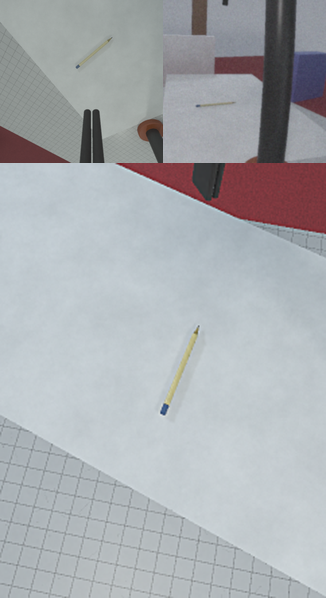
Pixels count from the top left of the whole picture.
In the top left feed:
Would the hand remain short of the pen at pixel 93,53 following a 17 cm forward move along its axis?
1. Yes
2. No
1. Yes
